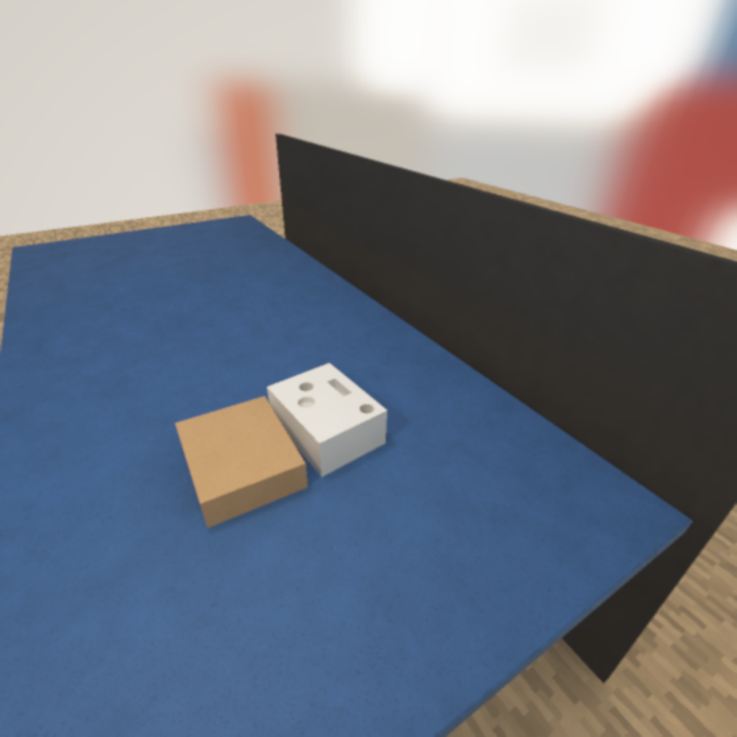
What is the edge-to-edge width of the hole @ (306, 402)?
about 1 inch
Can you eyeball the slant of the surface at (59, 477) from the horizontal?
about 0°
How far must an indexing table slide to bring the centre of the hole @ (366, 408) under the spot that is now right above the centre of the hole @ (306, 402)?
about 4 inches
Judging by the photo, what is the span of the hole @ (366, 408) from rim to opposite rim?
about 1 inch
